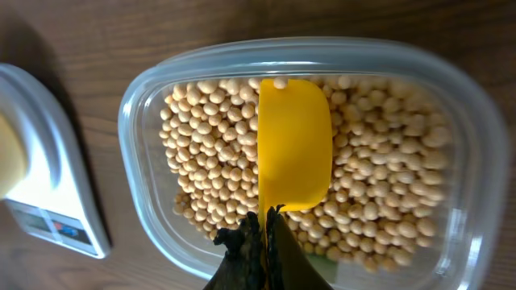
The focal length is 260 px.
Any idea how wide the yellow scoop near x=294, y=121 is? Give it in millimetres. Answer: 31
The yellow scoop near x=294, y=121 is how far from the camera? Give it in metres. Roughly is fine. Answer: 0.11
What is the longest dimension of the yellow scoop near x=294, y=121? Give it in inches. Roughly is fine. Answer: 2
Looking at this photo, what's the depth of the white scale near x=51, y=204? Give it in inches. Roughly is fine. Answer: 11
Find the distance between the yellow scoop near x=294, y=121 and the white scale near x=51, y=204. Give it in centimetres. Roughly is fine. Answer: 32
